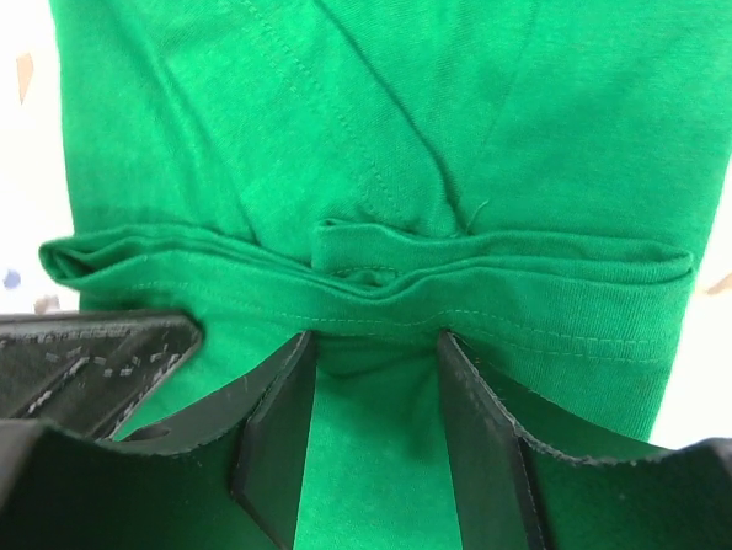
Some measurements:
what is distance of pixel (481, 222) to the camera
13.5cm.

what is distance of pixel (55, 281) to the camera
18.4cm.

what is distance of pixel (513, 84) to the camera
12.6cm.

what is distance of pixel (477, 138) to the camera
13.3cm.

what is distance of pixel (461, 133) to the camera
13.4cm.

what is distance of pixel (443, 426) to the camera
15.3cm.

